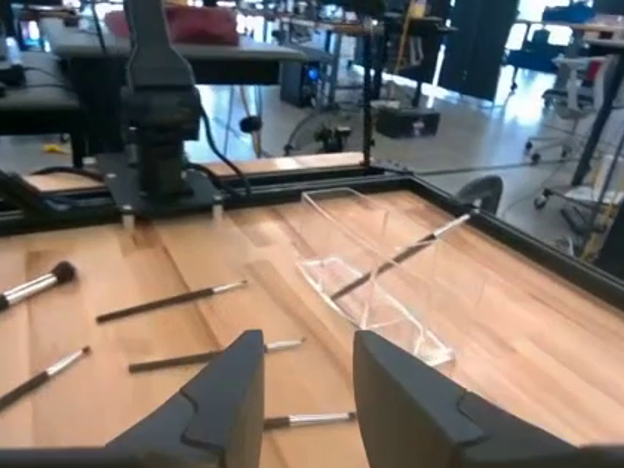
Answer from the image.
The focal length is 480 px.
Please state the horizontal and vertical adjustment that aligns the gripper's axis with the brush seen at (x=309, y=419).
To center the brush seen at (x=309, y=419) on the tool axis, the gripper moves 1.7 centimetres right and 14.8 centimetres down.
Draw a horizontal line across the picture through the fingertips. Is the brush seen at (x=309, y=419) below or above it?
The brush seen at (x=309, y=419) appears below the fingertips in the picture.
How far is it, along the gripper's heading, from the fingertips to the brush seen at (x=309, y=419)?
The remaining forward travel before the fingers are even with the brush seen at (x=309, y=419) is 16.6 centimetres.
